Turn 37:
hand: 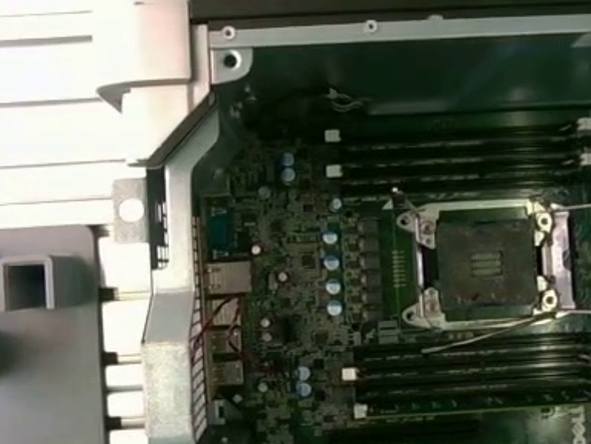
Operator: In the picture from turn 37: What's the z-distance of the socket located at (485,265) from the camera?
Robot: approximately 0.355m
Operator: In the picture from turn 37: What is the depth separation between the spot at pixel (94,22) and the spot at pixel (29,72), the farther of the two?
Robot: approximately 0.168m
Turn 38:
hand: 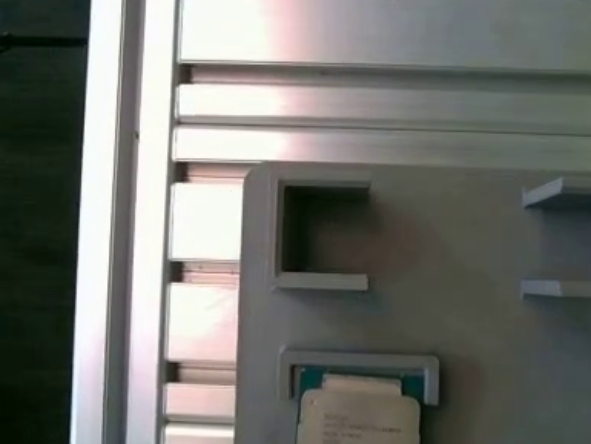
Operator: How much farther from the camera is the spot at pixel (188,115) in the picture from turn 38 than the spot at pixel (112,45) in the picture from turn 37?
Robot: 0.034m
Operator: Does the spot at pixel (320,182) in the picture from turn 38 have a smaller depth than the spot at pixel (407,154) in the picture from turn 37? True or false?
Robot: true
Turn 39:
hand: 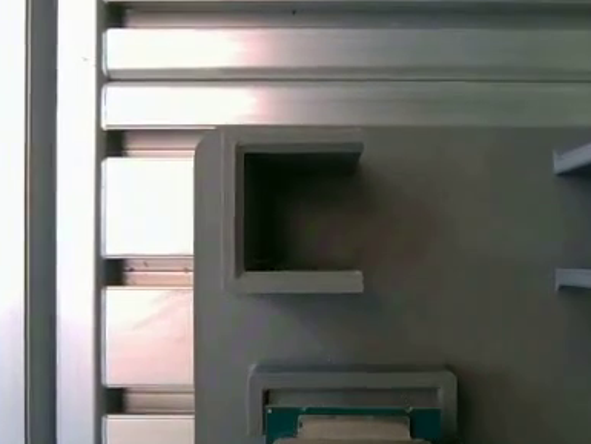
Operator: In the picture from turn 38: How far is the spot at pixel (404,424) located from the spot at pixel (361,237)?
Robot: approximately 0.071m
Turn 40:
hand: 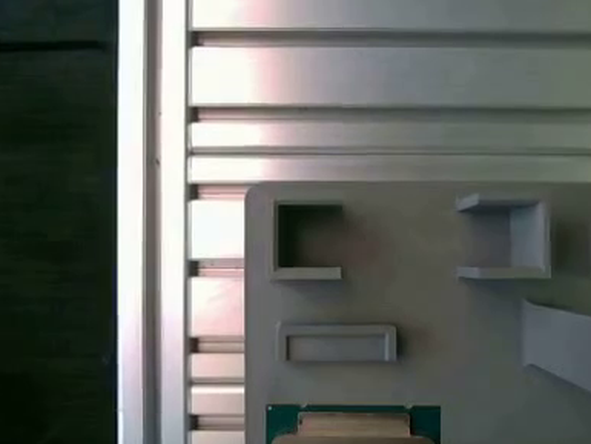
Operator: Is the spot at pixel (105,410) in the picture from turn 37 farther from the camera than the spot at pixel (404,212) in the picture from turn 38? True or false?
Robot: true
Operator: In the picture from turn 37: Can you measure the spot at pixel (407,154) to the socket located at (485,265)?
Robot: approximately 0.080m
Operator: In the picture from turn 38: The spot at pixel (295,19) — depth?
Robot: approximately 0.249m
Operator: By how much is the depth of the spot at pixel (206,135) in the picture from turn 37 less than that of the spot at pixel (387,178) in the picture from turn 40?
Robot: 0.088m
